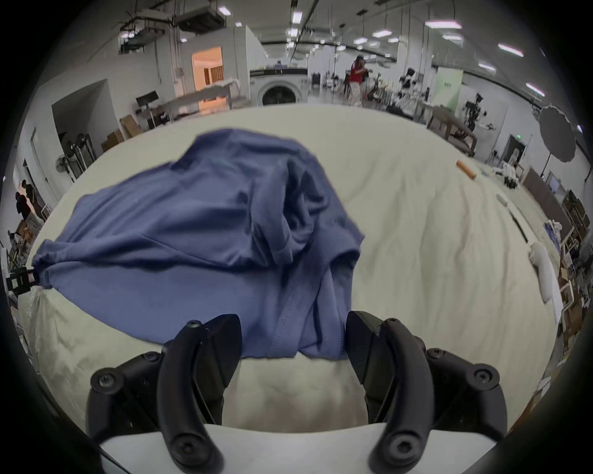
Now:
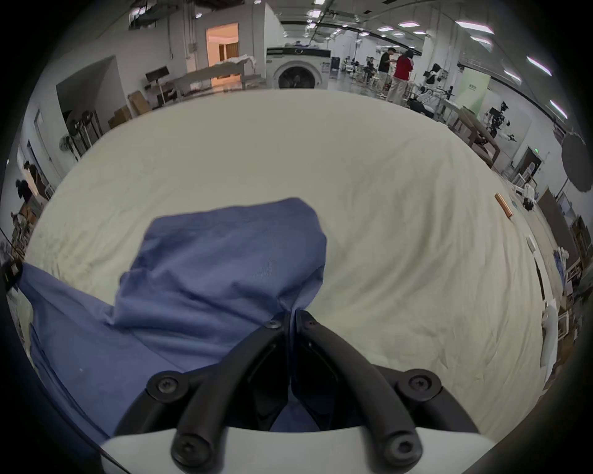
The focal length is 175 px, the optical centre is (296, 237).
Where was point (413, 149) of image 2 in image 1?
[369, 134]
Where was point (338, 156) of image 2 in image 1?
[305, 141]
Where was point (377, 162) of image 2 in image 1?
[335, 142]
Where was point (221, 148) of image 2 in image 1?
hidden
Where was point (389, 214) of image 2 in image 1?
[340, 166]
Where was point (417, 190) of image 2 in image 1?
[366, 155]
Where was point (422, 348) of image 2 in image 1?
[375, 235]
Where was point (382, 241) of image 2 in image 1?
[333, 179]
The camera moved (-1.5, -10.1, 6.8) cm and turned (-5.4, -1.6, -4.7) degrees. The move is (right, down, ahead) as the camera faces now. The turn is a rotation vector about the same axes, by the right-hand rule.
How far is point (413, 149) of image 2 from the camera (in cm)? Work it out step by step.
Match in image 1: (369, 134)
Lens distortion: too large to triangulate
Depth: about 27.2 cm
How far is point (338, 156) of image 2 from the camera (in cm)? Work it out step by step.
Match in image 1: (305, 141)
Lens distortion: too large to triangulate
Depth: about 22.6 cm
